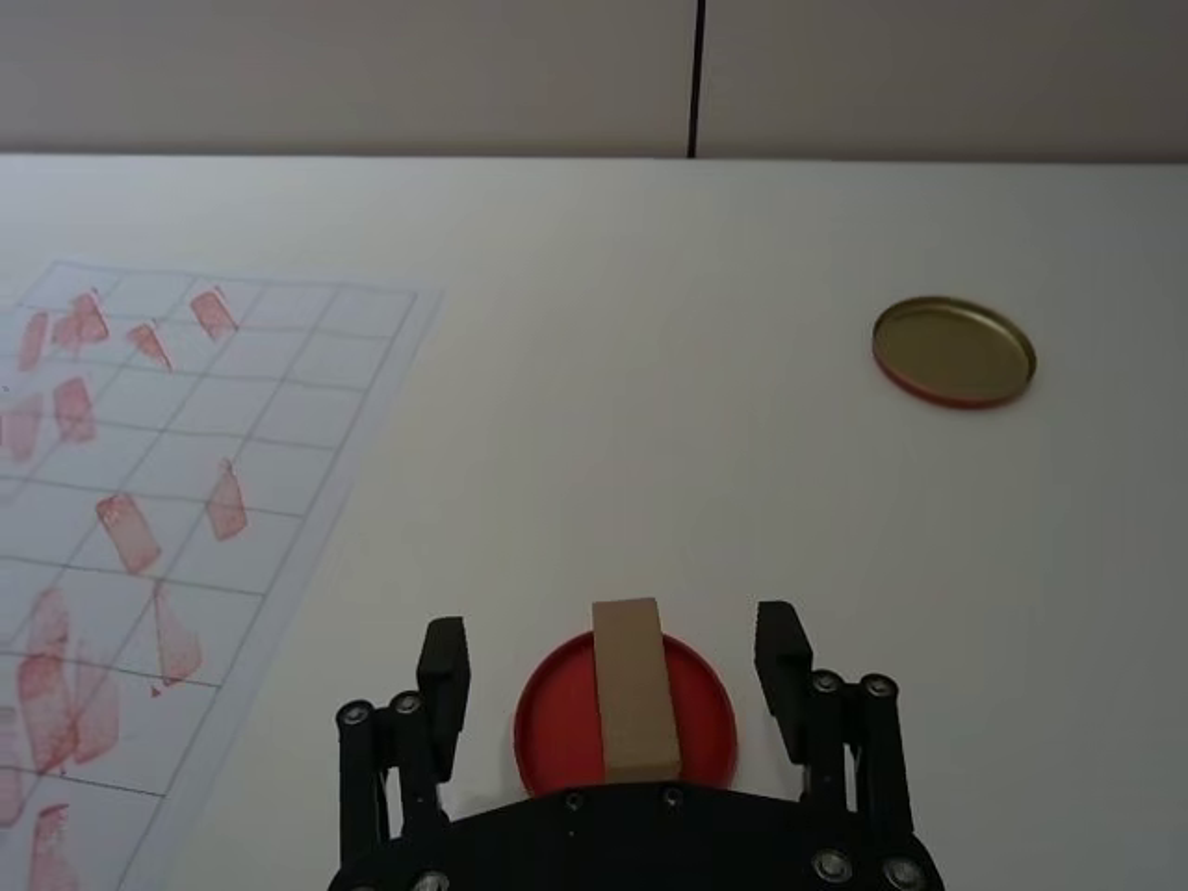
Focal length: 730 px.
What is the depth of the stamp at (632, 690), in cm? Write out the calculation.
Actual span ≈ 1.9 cm
Edges: (599, 694), (669, 687)
Apparent span = √((669 − 599)² + (694 − 687)²) = 70 px
Distance from the camera = focal length × actual span / apparent span = 730 × 1.9 / 70 = 19.8 cm
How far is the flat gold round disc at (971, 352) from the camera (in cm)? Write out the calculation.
Actual span ≈ 6.8 cm
Edges: (873, 352), (1034, 352)
Apparent span = 1034 − 873 = 161 px
Distance from the camera = focal length × actual span / apparent span = 730 × 6.8 / 161 = 30.8 cm
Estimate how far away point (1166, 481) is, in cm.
27.5
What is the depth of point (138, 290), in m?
0.355
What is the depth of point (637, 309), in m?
0.341
